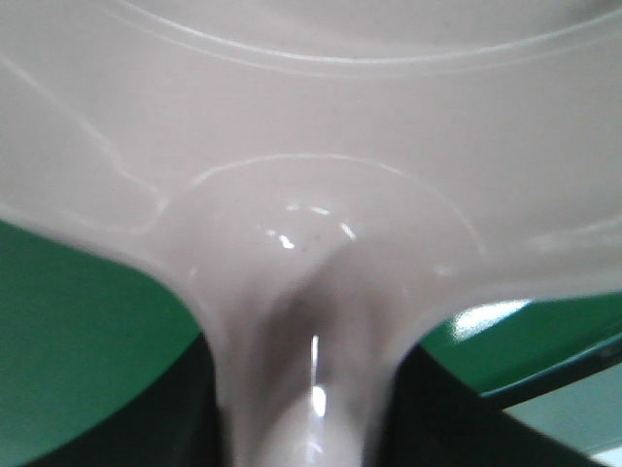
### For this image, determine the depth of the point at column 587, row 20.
104 mm.

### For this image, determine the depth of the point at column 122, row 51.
111 mm.

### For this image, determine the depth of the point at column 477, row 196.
112 mm.

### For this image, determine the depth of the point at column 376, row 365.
94 mm.

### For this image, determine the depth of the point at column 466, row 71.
112 mm.

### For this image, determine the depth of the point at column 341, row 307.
102 mm.

